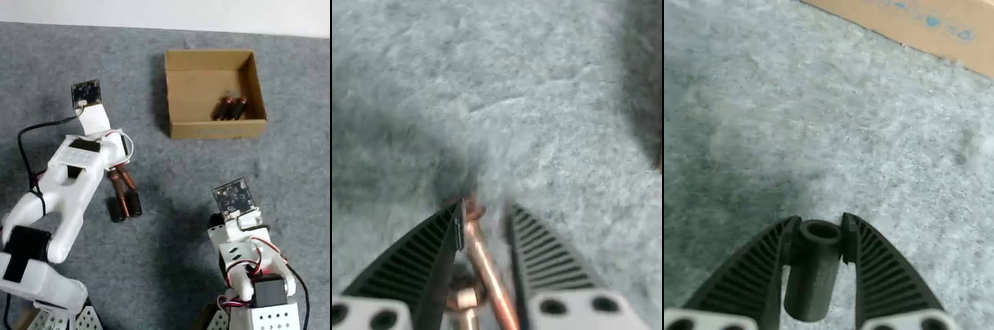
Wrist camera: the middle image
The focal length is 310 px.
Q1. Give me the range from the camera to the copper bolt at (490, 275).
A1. Looks like 5.3 in.

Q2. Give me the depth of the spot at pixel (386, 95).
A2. The spot at pixel (386, 95) sits about 5.2 in away.

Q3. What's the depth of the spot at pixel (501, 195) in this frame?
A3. Depth: 5.7 in.

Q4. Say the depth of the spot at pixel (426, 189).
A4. It's roughly 5.4 in from the lens.

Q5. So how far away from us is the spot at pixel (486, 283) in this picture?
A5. The spot at pixel (486, 283) sits about 5.3 in away.

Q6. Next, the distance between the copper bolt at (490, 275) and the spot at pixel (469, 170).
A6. Around 1.8 in, point to point.

